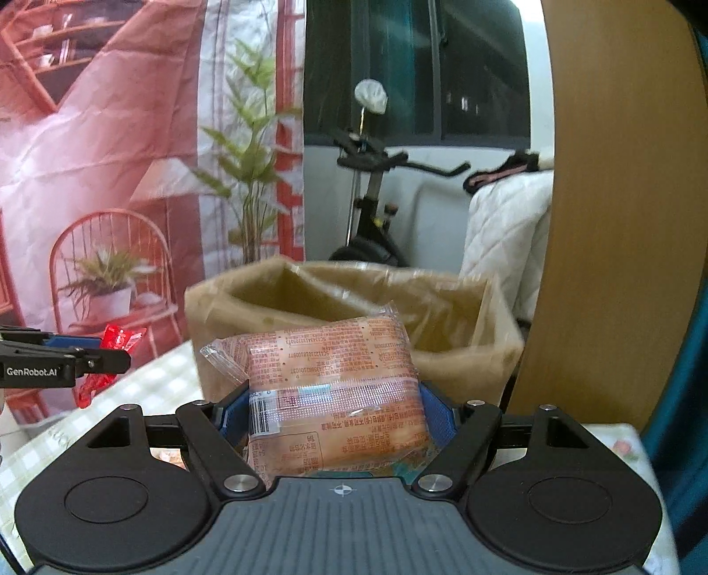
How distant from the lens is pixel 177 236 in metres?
0.92

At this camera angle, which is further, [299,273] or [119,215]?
[119,215]

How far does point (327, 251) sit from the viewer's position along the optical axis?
5.519ft

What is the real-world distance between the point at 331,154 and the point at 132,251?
1085 millimetres

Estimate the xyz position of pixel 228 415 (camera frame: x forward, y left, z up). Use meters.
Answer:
(0.098, 0.037, -0.034)

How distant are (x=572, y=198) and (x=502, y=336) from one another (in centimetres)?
39.6

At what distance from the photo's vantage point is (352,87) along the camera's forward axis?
155.5 cm

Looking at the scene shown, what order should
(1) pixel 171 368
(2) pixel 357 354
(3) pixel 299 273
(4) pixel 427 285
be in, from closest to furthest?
(2) pixel 357 354 → (4) pixel 427 285 → (3) pixel 299 273 → (1) pixel 171 368

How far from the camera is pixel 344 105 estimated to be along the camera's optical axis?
1599 millimetres

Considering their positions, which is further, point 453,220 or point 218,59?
point 453,220

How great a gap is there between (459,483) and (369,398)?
0.07 meters

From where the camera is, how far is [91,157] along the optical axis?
0.66 metres

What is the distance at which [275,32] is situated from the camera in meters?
0.84

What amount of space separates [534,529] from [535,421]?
0.04 m

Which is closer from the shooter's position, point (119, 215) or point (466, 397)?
point (466, 397)

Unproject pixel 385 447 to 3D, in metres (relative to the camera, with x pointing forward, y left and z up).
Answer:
(0.112, -0.016, -0.051)

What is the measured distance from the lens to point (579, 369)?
19.51 inches

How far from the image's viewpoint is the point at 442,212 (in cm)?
131.7

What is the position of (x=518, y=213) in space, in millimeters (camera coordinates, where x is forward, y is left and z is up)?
(647, -398, 215)

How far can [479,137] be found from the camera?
3.930ft

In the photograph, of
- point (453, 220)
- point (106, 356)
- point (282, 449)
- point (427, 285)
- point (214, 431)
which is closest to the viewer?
point (214, 431)

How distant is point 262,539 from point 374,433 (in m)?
0.08

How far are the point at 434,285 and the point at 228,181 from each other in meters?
0.84
